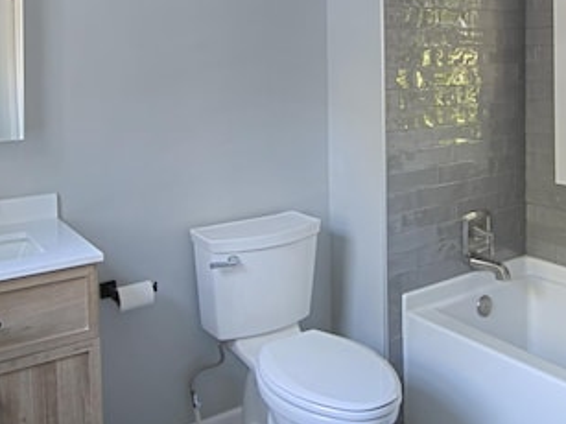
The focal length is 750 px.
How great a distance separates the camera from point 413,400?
301 centimetres

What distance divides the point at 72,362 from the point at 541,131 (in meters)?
2.27

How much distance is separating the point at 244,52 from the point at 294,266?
838mm

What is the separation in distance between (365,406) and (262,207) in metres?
1.03

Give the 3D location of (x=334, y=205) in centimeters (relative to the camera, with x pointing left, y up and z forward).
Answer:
(-22, 3, 314)

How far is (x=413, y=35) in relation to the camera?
2878 mm

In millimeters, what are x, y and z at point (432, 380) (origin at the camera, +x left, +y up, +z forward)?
(-572, -642, 2895)

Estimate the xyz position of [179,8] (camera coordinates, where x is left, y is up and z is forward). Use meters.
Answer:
(0.37, 0.74, 2.65)

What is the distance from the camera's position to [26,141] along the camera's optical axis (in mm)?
2429

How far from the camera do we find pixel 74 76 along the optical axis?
8.14 feet

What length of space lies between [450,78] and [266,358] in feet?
4.61

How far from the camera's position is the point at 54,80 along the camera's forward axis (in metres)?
2.45

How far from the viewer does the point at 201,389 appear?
2.92 meters

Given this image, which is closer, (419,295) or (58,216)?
(58,216)

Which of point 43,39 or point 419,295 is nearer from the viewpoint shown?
point 43,39

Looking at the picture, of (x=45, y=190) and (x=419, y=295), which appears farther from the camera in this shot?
(x=419, y=295)

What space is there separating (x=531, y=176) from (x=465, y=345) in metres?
1.04

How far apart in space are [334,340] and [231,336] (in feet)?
1.24

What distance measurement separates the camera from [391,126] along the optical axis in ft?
9.39

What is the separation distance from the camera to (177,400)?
284cm

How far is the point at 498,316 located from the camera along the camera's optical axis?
10.7 ft
